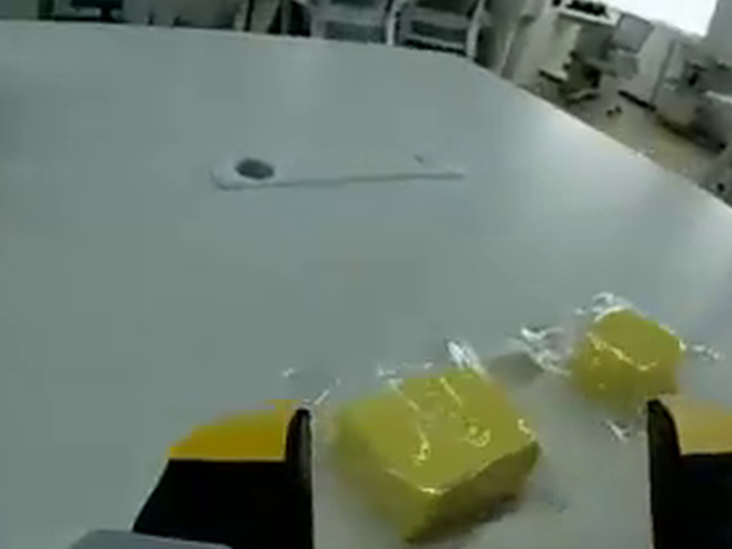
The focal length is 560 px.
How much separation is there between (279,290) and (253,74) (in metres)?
0.53

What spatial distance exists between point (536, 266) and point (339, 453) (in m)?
0.30

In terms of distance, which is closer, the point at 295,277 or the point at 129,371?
the point at 129,371

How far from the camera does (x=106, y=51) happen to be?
2.534 feet

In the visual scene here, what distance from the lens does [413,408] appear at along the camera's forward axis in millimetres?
289

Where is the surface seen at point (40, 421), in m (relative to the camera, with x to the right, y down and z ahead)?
(-0.186, 0.091, 0.269)

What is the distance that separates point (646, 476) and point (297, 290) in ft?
0.91

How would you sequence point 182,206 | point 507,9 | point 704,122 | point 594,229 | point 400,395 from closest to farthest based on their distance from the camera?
point 400,395 → point 182,206 → point 594,229 → point 507,9 → point 704,122

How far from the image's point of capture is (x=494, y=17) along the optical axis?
3464 millimetres

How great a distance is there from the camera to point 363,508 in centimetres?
27.8

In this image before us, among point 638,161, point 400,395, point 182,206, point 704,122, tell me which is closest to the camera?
point 400,395

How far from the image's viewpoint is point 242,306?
0.39 meters

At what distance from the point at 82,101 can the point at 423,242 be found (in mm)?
457

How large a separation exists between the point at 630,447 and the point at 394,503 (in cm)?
17.5

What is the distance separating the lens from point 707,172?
3122mm

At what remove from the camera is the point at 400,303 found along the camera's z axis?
0.43 metres

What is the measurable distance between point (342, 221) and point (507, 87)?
75.5cm

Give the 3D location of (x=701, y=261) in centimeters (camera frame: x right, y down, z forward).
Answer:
(39.6, -0.1, 57.9)

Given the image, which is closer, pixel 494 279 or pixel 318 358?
pixel 318 358

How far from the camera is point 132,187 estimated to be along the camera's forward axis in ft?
1.59

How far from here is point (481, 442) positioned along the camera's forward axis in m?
0.28

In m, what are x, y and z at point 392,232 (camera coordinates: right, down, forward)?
(0.024, -0.039, 0.517)

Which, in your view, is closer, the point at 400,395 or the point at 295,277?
the point at 400,395
